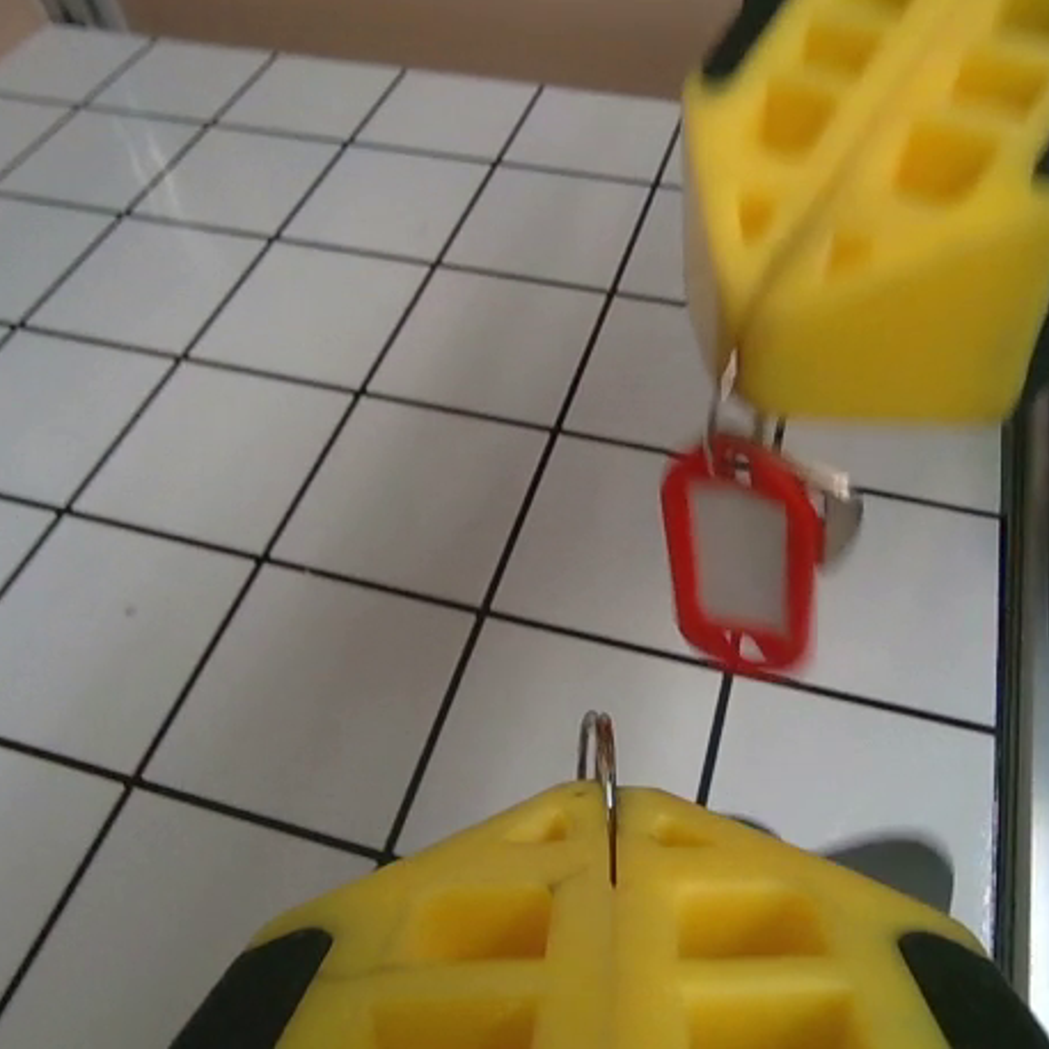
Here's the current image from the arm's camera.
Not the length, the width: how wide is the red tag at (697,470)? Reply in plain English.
In reality, the red tag at (697,470) is 2.0 cm wide.
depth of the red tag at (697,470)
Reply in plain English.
The red tag at (697,470) is at a depth of 11.5 cm.
